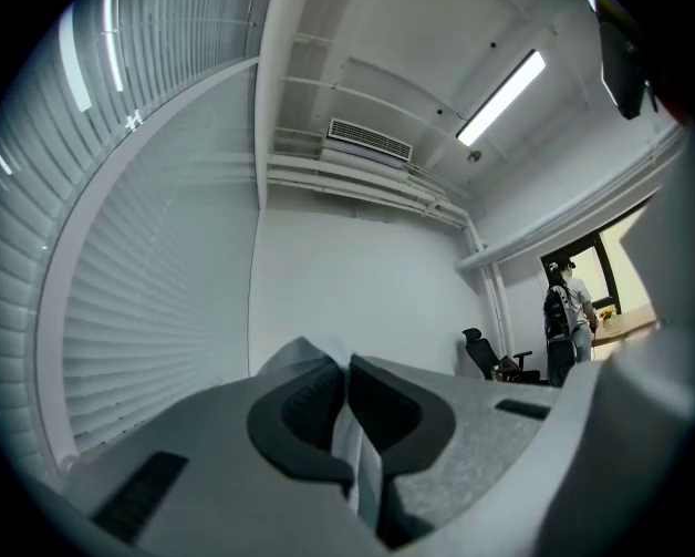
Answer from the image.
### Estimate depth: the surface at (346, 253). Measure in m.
1.810m

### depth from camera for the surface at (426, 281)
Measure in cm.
211.5cm

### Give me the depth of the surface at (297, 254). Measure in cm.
157.7cm

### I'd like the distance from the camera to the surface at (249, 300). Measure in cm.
106.5cm

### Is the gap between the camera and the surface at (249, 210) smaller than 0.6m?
No

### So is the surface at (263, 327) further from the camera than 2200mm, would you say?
No

